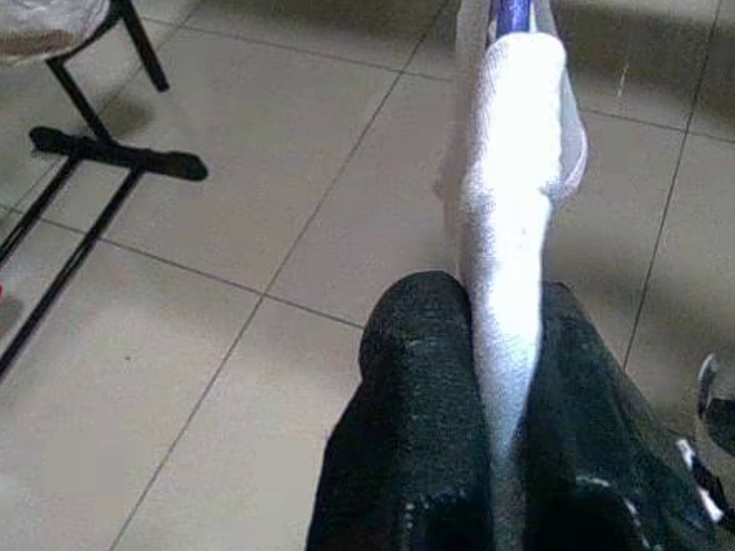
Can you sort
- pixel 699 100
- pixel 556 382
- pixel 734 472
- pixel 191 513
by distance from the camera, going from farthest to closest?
pixel 699 100
pixel 191 513
pixel 734 472
pixel 556 382

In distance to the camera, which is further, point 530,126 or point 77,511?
point 77,511

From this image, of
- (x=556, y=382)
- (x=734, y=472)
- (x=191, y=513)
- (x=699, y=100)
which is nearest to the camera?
(x=556, y=382)

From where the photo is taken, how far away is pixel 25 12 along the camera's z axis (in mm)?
883

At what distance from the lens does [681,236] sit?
1034 mm

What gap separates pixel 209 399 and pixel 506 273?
3.171 ft

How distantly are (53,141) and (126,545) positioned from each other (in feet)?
2.428

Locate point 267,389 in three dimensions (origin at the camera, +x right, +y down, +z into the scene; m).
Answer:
(-0.141, 0.164, 0.988)

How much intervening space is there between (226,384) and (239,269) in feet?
0.635

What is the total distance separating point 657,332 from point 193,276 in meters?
0.720

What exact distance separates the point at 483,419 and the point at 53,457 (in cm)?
105.8

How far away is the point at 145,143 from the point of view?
1281mm

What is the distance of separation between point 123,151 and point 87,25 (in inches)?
12.53

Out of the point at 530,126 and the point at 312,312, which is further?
the point at 312,312

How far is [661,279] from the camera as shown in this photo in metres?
0.999

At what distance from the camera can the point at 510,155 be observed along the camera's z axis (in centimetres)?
7.8

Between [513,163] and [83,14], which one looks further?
[83,14]

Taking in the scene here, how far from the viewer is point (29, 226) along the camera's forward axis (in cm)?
121.0

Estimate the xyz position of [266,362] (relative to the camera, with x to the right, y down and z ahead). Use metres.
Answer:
(-0.146, 0.128, 1.008)

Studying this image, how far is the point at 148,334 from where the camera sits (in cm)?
106.2

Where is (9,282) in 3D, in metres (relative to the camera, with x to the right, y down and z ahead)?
(-0.586, 0.012, 1.156)

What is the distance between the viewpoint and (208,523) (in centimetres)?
91.0

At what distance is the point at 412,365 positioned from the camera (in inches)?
2.60
